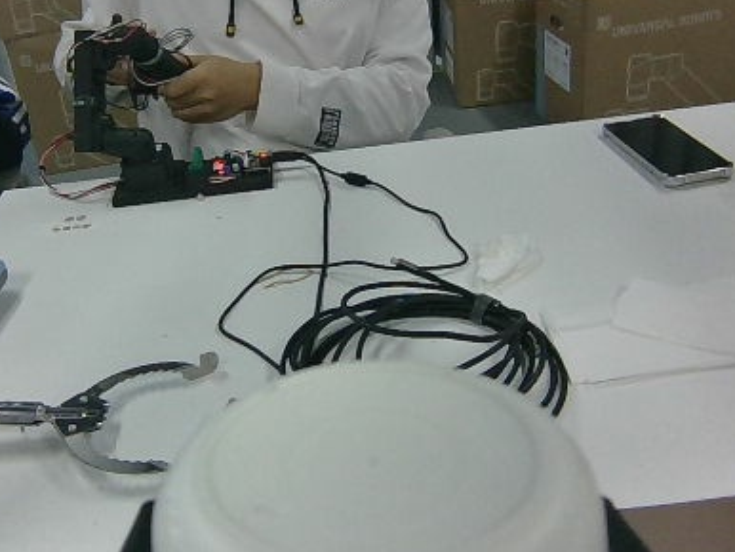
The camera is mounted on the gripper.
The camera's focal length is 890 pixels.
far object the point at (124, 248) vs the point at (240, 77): the point at (240, 77)
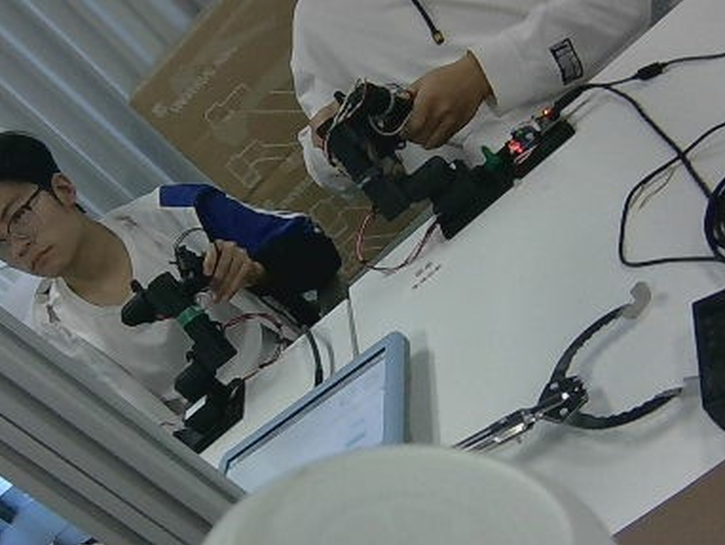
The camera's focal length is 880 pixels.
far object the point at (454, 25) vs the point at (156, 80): the point at (156, 80)
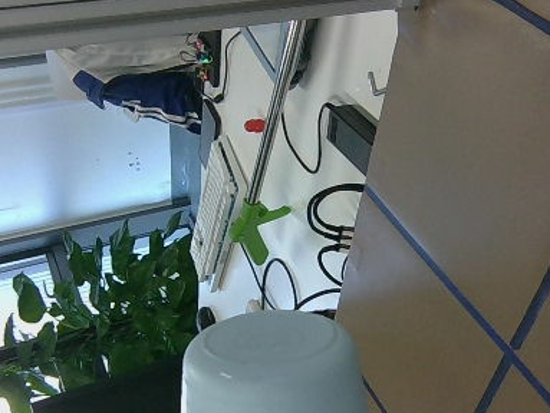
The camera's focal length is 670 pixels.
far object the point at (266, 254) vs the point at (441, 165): the point at (266, 254)
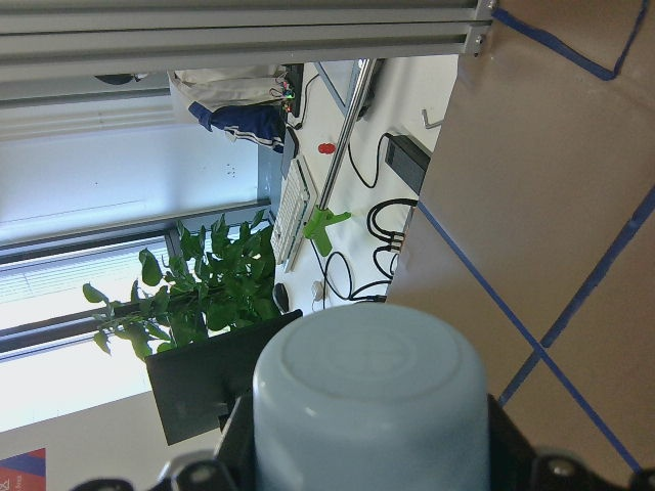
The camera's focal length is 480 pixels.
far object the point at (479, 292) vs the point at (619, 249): the point at (479, 292)
